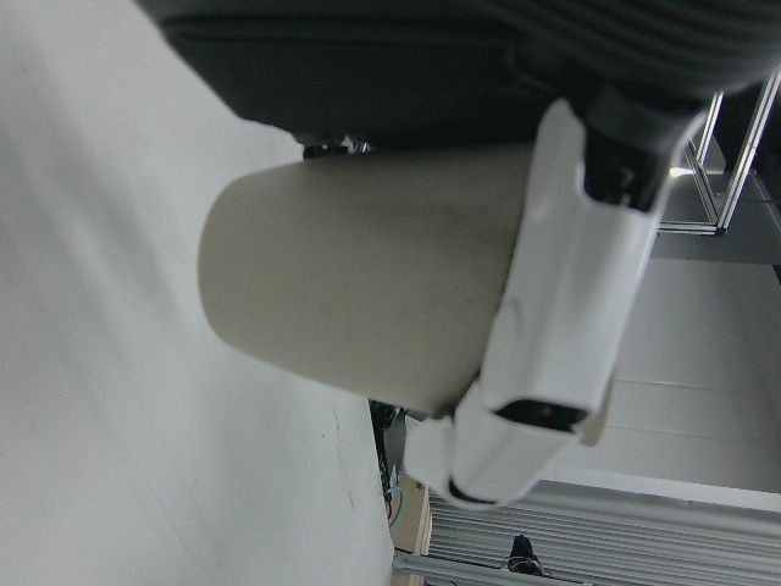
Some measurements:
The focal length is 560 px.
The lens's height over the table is 21.6cm.
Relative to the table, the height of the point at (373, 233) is 18.7cm.
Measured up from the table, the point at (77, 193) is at 0.0cm.
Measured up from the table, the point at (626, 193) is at 22.9cm.
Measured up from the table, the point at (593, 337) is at 22.7cm.
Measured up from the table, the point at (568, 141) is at 22.1cm.
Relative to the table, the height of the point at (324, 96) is 18.5cm.
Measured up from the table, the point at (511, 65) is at 21.3cm.
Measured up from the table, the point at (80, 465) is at 0.0cm.
